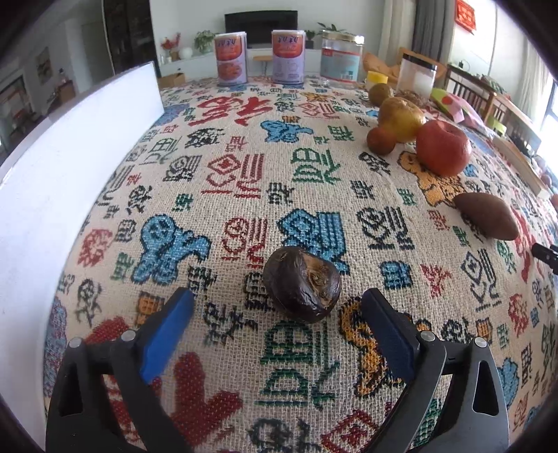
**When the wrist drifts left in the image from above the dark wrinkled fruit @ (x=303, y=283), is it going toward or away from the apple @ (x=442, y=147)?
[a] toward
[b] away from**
b

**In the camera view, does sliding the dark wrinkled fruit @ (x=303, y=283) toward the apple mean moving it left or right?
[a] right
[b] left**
a

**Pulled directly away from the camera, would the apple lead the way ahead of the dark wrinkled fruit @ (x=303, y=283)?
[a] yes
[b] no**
a

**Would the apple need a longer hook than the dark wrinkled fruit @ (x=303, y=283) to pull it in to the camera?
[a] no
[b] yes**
b

